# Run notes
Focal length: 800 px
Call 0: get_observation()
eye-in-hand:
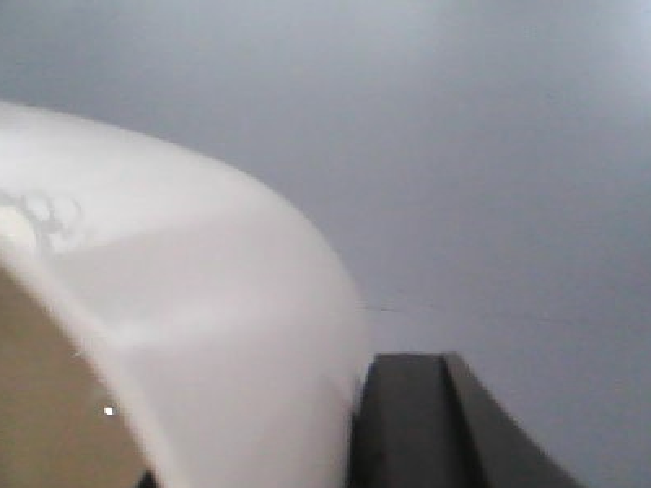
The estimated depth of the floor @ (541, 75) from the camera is 172 centimetres.
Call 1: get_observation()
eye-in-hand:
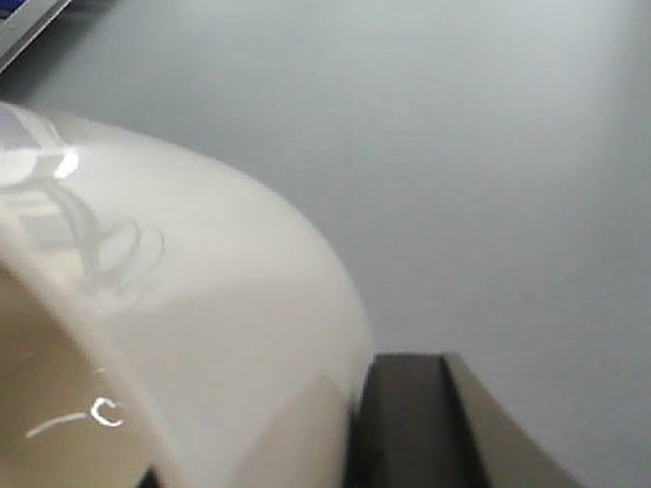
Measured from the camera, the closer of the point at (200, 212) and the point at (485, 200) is the point at (200, 212).
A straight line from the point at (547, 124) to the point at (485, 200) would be 25 centimetres long.
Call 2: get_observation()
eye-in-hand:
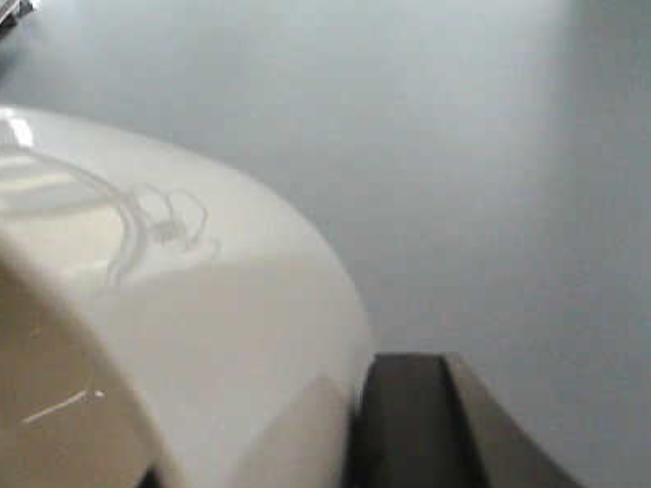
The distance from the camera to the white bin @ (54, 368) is 18 centimetres.
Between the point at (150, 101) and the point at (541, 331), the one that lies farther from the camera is the point at (150, 101).
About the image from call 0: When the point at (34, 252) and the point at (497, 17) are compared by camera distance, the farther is the point at (497, 17).
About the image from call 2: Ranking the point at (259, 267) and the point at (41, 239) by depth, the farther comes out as the point at (259, 267).
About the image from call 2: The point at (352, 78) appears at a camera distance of 185 centimetres.
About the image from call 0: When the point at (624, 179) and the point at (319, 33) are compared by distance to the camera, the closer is the point at (624, 179).
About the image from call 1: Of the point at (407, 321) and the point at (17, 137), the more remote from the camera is the point at (407, 321).
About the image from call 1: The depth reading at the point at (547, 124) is 163 centimetres.
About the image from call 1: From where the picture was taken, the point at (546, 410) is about 120 centimetres away.
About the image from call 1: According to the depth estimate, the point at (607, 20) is 185 centimetres from the camera.
